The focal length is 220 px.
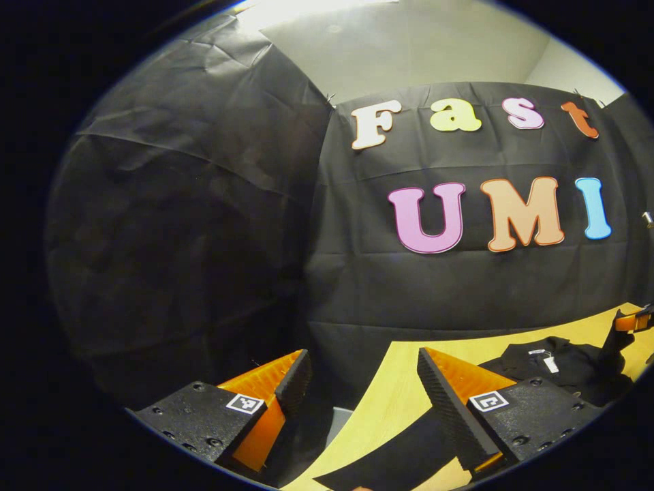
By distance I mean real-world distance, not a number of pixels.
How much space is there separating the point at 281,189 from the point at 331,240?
1.203 feet

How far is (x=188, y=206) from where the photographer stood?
0.354 metres

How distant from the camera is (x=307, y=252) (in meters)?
0.961

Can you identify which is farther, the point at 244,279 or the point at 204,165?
the point at 244,279

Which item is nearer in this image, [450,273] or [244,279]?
[244,279]

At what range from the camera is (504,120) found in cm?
52.8

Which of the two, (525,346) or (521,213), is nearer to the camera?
(525,346)

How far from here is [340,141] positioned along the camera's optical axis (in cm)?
101.2

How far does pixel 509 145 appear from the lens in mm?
536

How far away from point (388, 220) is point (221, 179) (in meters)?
0.650

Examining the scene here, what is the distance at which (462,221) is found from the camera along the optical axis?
0.672 metres

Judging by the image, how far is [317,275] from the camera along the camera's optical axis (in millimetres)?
933

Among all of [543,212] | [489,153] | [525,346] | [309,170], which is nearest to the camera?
[525,346]

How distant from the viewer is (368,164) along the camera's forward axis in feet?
3.025

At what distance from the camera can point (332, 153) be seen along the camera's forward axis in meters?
1.031

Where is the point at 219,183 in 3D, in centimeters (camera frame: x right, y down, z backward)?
(-25.0, -15.5, -43.0)

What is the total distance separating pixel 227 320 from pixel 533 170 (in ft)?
3.736

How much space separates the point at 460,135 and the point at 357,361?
123.1cm

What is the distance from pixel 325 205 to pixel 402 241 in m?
0.422

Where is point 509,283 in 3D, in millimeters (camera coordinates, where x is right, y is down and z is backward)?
(638, 155, -551)

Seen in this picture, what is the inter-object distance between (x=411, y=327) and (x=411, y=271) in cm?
26.2

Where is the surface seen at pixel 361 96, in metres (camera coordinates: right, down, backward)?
(0.158, -1.040, -1.019)

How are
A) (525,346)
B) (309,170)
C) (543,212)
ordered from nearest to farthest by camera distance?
(525,346), (543,212), (309,170)
